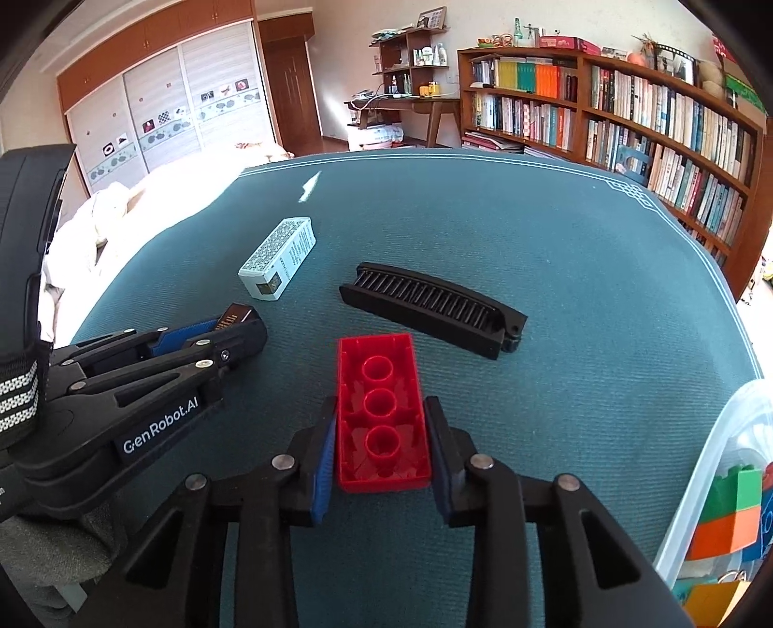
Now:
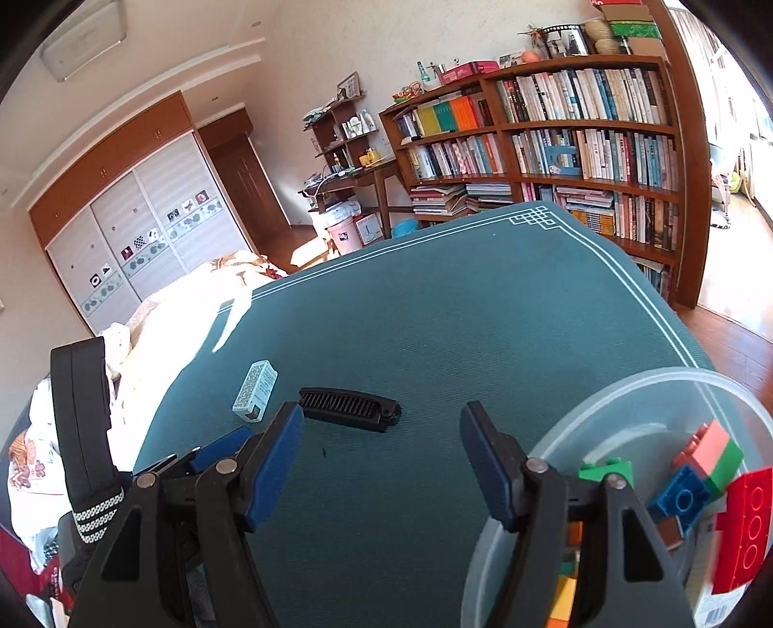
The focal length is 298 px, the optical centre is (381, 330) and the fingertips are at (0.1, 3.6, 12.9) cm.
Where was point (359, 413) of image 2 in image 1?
[466, 319]
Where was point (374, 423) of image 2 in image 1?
[490, 340]
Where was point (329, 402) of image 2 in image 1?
[411, 292]
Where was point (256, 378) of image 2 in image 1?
[287, 237]
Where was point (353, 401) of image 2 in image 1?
[454, 301]
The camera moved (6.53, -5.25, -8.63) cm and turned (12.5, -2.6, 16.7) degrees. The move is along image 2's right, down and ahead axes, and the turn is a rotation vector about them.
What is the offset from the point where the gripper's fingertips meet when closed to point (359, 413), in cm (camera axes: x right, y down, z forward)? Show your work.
In image 1: (466, 319)
Lens distortion: small
Corrected for the turn = (466, 319) rotated by (-12.5, 2.6, -16.7) degrees = (484, 357)
Disparity in x = 484 - 359 = 125 px
Pixels from centre = 484 - 381 = 103 px
Depth = (focal length × move right - pixels from centre × move ahead) / disparity = (298 × 6.53 - 103 × (-8.63)) / 125 = (1945.94 - (-888.89)) / 125 = 2834.83 / 125 = 22.7 cm
Right of the camera ≈ -1.7 cm
Down from the camera ≈ 6.5 cm
Offset = (right, down, depth) - fingertips = (-1.7, 6.5, 22.7) - (0.1, 3.6, 12.9) = (-1.8, 2.9, 9.8) cm
Between the fingers? no
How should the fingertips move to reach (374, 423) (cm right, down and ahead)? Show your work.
In image 1: (490, 340)
Lens distortion: small
Corrected for the turn = (490, 340) rotated by (-12.5, 2.6, -16.7) degrees = (516, 371)
Disparity in x = 516 - 374 = 142 px
Pixels from centre = 516 - 381 = 135 px
Depth = (focal length × move right - pixels from centre × move ahead) / disparity = (298 × 6.53 - 135 × (-8.63)) / 142 = (1945.94 - (-1165.05)) / 142 = 3110.99 / 142 = 21.9 cm
Right of the camera ≈ -0.5 cm
Down from the camera ≈ 7.1 cm
Offset = (right, down, depth) - fingertips = (-0.5, 7.1, 21.9) - (0.1, 3.6, 12.9) = (-0.6, 3.5, 9.0) cm
Between the fingers? no
